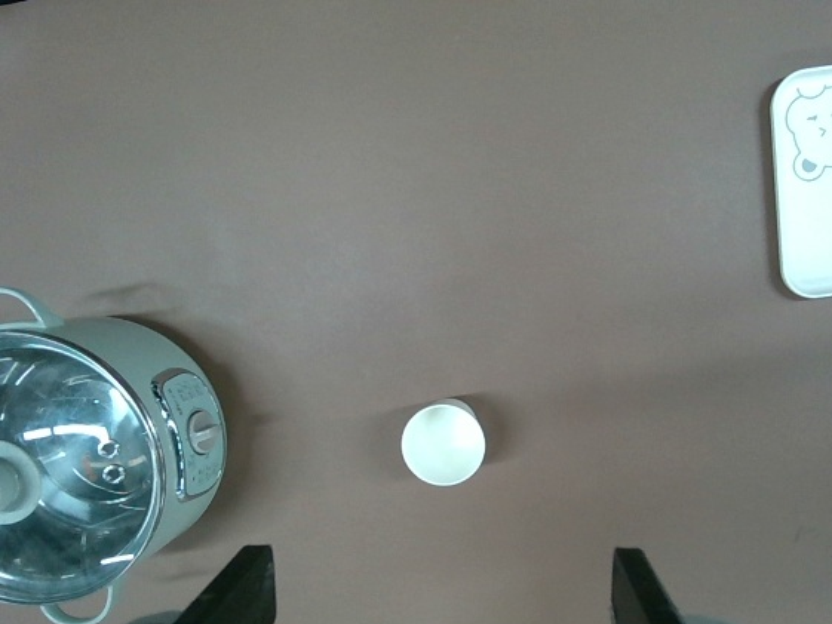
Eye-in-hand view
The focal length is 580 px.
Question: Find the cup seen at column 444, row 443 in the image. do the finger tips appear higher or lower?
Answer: The finger tips are lower in the image.

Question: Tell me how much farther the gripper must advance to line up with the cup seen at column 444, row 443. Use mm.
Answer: 379 millimeters along the approach axis.

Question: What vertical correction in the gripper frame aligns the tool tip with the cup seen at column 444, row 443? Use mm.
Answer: It's 49 millimeters down.

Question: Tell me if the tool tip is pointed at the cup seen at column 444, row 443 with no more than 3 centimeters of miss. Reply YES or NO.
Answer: NO.

